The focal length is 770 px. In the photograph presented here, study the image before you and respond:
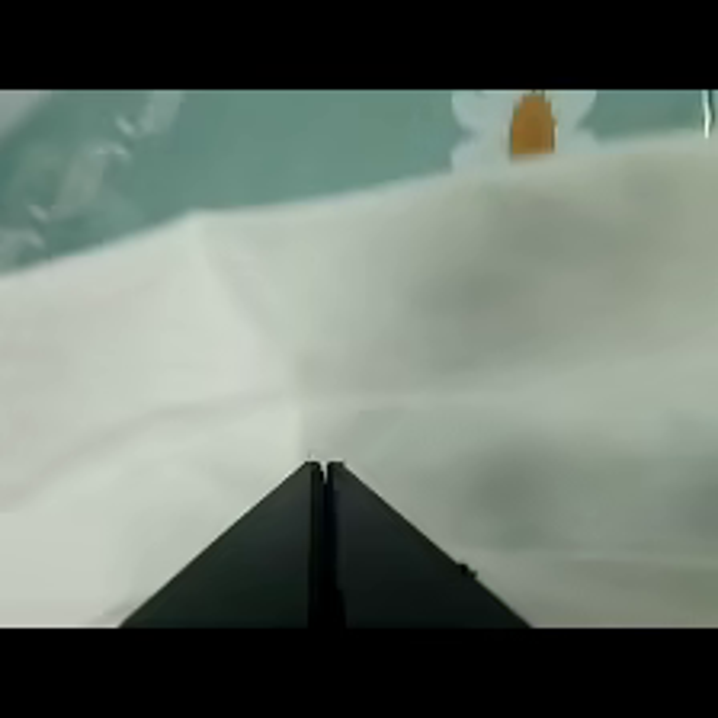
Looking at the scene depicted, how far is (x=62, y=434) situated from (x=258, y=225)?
0.090 metres

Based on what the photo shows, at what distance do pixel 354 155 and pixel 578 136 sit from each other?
6.46 inches

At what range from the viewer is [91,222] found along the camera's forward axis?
0.209m

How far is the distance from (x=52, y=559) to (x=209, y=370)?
0.240 feet

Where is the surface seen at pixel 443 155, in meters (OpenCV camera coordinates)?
(0.044, -0.087, 0.309)

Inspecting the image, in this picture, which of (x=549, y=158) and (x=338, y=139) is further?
(x=549, y=158)

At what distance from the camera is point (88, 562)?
9.10 inches

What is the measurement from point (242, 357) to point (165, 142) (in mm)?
73

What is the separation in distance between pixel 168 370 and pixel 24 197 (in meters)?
0.066

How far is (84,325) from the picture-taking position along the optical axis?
0.213 meters

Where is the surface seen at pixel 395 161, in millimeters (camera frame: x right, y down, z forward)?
(23, -79, 290)

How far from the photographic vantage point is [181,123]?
22.2cm

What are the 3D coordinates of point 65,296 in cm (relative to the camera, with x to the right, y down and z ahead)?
(-7.2, -2.0, 20.7)

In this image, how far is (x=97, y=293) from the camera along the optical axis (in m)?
0.214

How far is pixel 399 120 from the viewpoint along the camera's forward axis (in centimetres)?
28.6

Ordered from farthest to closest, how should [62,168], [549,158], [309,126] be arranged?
[549,158] > [309,126] > [62,168]

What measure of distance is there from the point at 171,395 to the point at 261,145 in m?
0.084

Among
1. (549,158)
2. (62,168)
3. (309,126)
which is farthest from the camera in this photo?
(549,158)

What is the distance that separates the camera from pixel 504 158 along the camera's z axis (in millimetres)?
339

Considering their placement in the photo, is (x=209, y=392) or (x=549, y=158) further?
(x=549, y=158)

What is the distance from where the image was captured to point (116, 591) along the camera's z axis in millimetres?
241

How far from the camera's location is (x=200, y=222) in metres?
0.234
